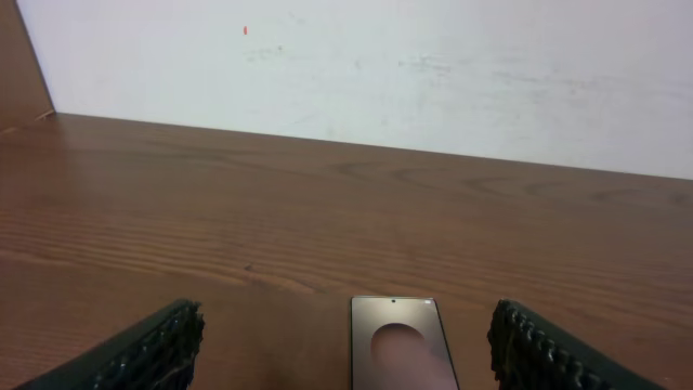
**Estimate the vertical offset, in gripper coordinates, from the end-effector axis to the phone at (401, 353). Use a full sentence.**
For the arm to point straight at the phone at (401, 353), its up/down shift in the tool frame is 6 inches down.

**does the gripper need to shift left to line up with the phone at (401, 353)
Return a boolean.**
False

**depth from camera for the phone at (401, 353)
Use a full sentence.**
The phone at (401, 353) is at a depth of 11 inches.

